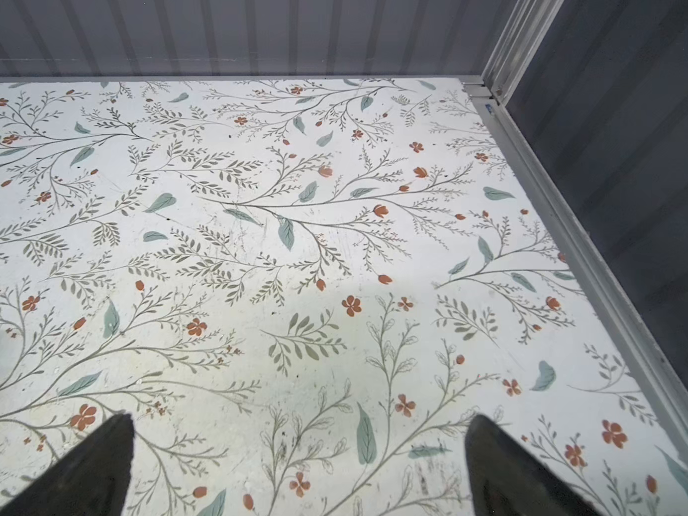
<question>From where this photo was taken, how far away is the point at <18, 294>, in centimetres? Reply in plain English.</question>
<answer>From the viewpoint of this photo, the point at <18, 294> is 25 cm away.</answer>
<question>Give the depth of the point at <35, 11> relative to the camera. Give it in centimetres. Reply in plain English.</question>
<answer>Relative to the camera, the point at <35, 11> sits at a depth of 36 cm.</answer>
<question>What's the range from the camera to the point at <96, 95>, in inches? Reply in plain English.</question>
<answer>The point at <96, 95> lies at roughly 15 in from the camera.</answer>
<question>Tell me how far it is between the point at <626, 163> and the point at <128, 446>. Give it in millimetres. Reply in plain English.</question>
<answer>The Euclidean distance from the point at <626, 163> to the point at <128, 446> measures 466 mm.</answer>
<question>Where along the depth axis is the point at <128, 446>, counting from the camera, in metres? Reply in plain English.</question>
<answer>The z-distance from the camera to the point at <128, 446> is 0.08 m.</answer>
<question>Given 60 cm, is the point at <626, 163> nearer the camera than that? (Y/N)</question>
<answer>Y</answer>
